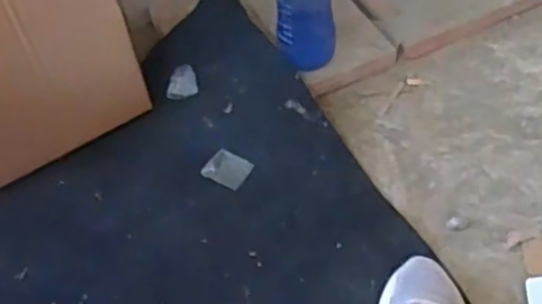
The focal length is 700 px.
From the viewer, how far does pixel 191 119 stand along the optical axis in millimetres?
979

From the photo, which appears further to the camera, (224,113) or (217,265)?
(224,113)

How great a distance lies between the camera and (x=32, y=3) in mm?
853

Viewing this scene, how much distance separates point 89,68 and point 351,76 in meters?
0.36

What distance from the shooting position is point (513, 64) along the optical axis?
3.368 feet

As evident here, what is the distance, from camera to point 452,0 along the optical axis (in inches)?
42.11

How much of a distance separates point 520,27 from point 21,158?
0.76 meters

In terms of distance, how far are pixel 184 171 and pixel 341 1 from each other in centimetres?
37.9

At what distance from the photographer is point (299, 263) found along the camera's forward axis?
2.778ft

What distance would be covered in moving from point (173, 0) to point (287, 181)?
391 millimetres

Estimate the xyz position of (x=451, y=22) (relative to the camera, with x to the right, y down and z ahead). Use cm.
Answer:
(27.4, -19.6, 104.7)

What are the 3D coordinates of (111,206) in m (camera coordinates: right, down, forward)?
(-0.206, 0.072, 0.923)

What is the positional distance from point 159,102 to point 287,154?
21.3 centimetres

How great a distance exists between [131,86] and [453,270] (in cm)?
49.7

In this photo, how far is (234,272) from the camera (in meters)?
0.84

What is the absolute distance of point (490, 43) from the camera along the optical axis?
1052mm

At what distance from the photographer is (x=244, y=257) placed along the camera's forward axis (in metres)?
0.86

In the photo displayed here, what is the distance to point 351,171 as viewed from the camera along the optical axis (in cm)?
92.0

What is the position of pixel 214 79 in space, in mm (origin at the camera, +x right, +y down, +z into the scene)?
(-79, -103, 993)

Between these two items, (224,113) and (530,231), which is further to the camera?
(224,113)
